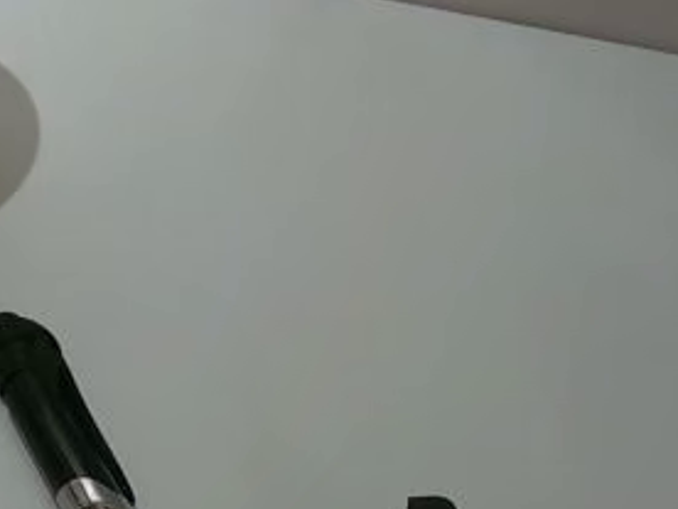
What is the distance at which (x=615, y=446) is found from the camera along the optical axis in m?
0.247

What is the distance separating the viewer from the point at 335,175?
0.280 meters

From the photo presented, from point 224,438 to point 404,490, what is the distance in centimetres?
4.2

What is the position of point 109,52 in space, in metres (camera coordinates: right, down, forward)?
(-0.071, -0.063, 0.293)

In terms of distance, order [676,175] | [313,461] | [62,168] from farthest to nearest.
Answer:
[676,175], [62,168], [313,461]

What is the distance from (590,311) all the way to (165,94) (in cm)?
13.5

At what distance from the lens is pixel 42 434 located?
0.195 m

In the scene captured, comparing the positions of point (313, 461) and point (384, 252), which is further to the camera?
point (384, 252)

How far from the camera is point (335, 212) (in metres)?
0.271

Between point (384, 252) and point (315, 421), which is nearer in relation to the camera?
point (315, 421)

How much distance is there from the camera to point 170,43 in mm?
303

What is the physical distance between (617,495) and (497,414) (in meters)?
0.032

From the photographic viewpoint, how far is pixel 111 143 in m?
0.268

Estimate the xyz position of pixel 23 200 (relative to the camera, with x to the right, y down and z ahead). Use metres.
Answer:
(-0.083, -0.014, 0.247)

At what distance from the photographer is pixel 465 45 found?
0.334 meters

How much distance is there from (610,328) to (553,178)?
5.3 centimetres

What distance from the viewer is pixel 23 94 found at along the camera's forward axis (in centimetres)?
27.3

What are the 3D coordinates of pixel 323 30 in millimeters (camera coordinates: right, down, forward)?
(-6, -74, 323)

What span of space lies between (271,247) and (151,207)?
3.4 centimetres

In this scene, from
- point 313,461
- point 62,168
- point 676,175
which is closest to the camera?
point 313,461

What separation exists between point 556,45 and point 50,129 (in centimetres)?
17.6

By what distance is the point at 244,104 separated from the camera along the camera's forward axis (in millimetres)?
291
